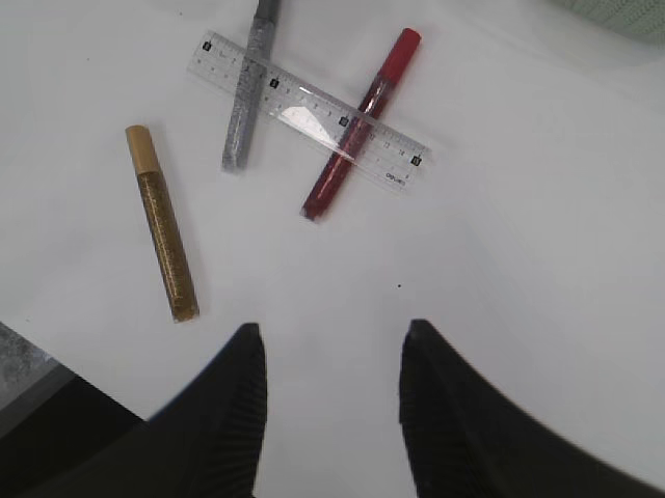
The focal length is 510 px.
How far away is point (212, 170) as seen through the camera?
0.335 meters

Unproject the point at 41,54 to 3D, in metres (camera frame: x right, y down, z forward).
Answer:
(-0.204, -0.122, 0.357)

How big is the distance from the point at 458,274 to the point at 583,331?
77mm

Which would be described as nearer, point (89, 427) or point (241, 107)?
point (241, 107)

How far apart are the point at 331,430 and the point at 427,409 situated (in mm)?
242

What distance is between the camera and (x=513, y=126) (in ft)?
1.008

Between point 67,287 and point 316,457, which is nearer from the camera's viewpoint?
point 316,457

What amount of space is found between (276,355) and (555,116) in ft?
0.734

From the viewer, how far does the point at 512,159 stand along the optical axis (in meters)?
0.307

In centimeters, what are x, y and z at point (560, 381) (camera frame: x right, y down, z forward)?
(13.1, 8.8, 29.8)

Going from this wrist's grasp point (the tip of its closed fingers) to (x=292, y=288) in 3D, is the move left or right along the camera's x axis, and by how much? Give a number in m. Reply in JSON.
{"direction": "left", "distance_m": 0.026}

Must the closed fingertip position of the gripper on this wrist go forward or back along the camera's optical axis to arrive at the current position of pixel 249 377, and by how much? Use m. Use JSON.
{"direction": "back", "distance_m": 0.022}

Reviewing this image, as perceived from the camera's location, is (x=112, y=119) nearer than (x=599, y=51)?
No

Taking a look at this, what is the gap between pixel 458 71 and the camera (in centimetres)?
31.3

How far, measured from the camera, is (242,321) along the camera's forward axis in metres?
0.329

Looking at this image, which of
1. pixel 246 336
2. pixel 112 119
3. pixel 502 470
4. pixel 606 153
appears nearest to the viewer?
pixel 502 470

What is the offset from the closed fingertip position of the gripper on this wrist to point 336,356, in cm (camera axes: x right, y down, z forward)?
(0.2, 5.4, 19.8)

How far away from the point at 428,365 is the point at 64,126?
0.342m

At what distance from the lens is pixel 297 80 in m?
0.314

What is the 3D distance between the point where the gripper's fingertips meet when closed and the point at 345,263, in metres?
0.199

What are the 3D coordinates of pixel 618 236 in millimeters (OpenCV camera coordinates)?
(163, 4, 296)

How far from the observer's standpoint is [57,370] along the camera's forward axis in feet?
2.343

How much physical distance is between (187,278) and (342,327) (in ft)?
0.341

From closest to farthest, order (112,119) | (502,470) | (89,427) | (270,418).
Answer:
(502,470), (270,418), (112,119), (89,427)

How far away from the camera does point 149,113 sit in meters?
0.343

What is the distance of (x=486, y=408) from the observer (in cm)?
8.1

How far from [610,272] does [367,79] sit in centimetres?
18.5
